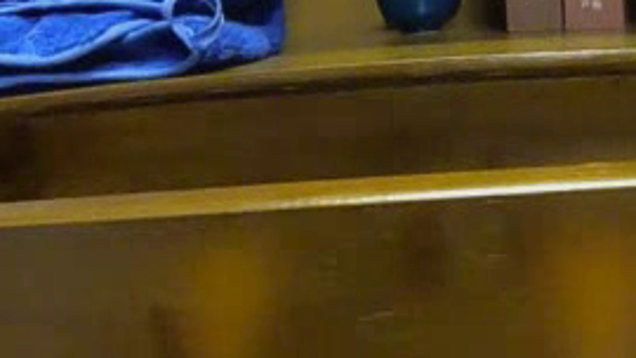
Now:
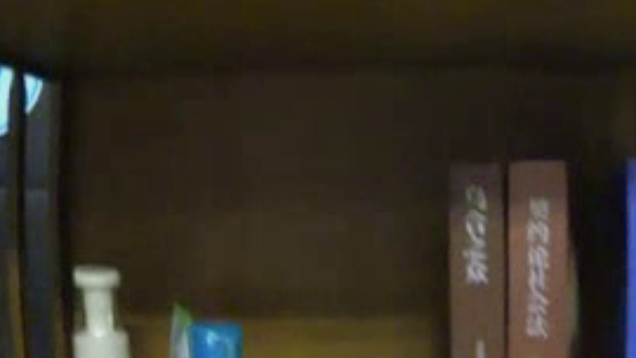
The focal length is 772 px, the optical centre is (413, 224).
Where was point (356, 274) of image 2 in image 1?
out of view
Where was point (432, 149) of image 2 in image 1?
out of view
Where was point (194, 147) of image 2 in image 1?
out of view
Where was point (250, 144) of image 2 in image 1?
out of view
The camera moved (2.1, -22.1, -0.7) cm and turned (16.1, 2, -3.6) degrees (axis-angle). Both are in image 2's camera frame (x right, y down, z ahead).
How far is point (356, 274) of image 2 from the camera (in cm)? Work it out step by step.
Same point in image 1: out of view, so can't triangulate
Depth by eye: about 65.8 cm
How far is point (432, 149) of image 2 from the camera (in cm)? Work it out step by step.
Same point in image 1: out of view, so can't triangulate
Depth by eye: about 65.7 cm
